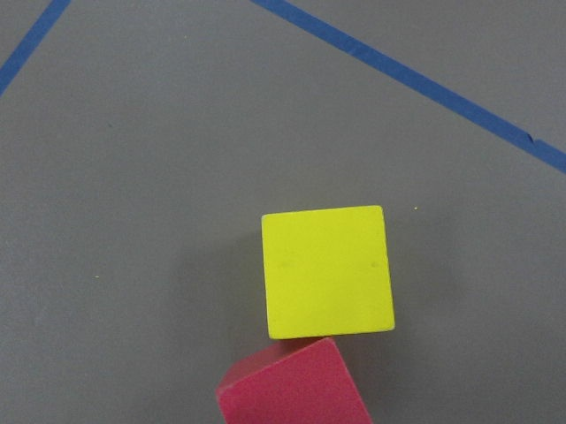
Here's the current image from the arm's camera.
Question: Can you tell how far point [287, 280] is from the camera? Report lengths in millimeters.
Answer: I'd say 161 mm.

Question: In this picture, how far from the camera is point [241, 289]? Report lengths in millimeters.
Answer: Its depth is about 210 mm.

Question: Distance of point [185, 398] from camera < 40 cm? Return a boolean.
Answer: true

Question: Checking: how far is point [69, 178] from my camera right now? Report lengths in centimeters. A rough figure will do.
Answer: It's roughly 22 cm from the lens.

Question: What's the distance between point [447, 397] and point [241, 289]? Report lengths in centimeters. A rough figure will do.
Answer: Just about 11 cm.

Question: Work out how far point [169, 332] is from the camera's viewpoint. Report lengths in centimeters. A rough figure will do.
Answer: I'd say 21 cm.

